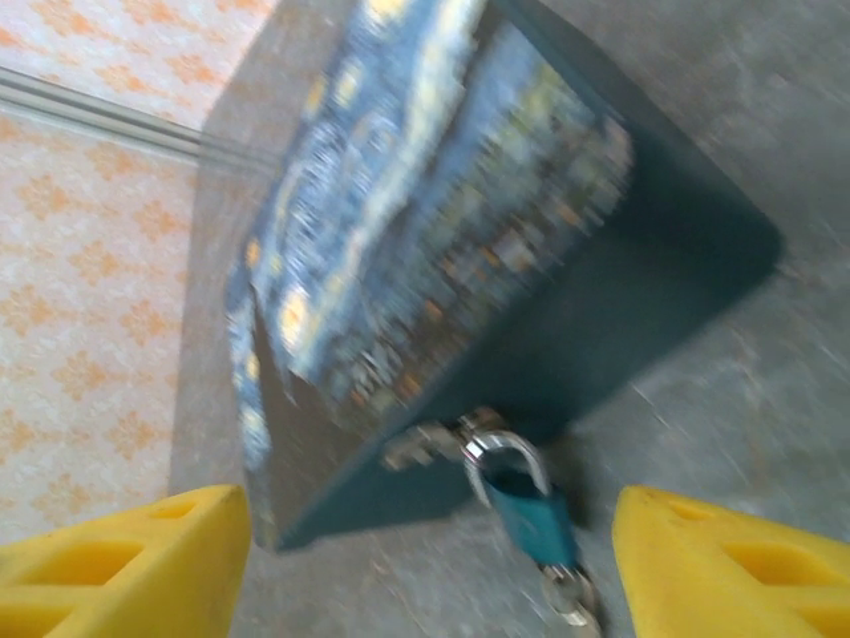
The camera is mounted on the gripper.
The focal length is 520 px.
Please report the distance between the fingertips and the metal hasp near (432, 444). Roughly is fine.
4 cm.
